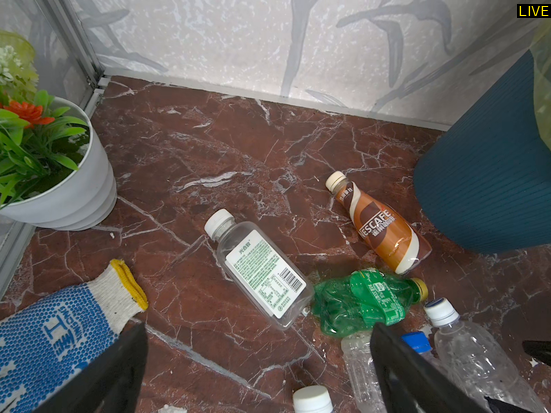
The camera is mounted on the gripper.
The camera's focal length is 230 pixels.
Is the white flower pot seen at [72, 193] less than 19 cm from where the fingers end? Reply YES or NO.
NO
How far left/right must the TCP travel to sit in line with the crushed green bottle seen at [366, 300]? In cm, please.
right 14 cm
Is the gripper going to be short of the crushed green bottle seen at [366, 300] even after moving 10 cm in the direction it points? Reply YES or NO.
YES
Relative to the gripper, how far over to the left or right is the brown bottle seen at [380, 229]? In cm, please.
right 17 cm
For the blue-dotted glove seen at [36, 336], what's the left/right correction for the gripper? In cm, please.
left 25 cm
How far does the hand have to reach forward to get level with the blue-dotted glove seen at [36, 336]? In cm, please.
11 cm
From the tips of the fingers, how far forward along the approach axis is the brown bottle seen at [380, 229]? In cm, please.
21 cm
